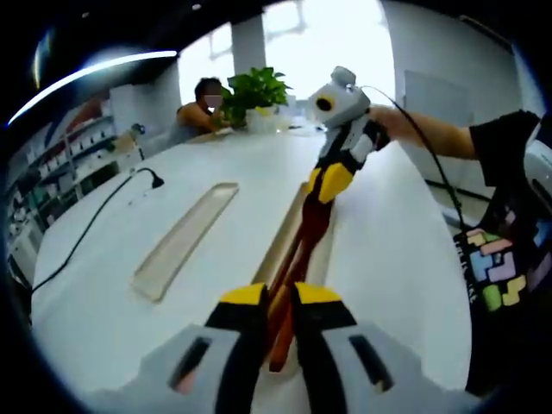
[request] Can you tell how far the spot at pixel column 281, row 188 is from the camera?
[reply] 12.0 in
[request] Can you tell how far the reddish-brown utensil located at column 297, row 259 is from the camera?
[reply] 6.5 in
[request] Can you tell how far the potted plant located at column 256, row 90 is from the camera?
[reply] 29.5 in
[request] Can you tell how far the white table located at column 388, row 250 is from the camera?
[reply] 6.5 in
